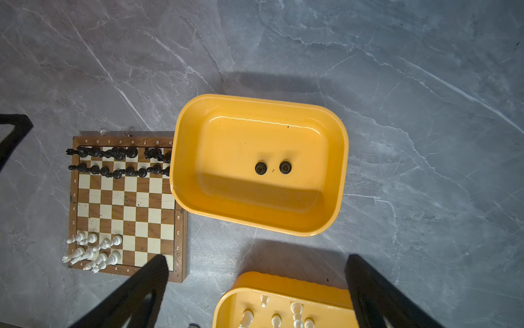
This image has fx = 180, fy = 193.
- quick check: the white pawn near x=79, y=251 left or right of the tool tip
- Left
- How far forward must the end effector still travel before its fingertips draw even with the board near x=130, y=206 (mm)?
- 207 millimeters
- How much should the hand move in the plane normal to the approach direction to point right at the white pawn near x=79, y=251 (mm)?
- Left: 329 millimeters and down: 213 millimeters
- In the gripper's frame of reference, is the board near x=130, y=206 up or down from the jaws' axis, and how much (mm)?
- Down: 139 millimeters
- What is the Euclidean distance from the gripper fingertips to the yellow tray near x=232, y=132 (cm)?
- 25 centimeters
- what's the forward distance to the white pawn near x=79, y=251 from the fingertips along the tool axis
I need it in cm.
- 18 centimeters
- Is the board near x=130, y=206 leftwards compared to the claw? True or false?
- True
